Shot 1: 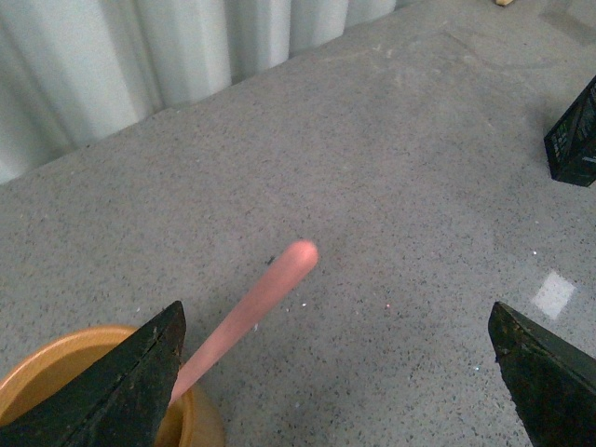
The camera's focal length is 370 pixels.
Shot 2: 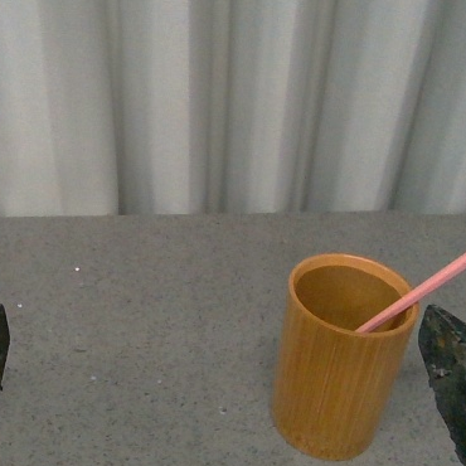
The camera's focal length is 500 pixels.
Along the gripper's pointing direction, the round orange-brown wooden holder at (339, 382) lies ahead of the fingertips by 0.148 metres.
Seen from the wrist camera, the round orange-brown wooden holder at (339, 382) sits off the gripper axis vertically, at 0.193 metres down.
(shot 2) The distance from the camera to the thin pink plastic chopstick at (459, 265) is 0.300 metres.
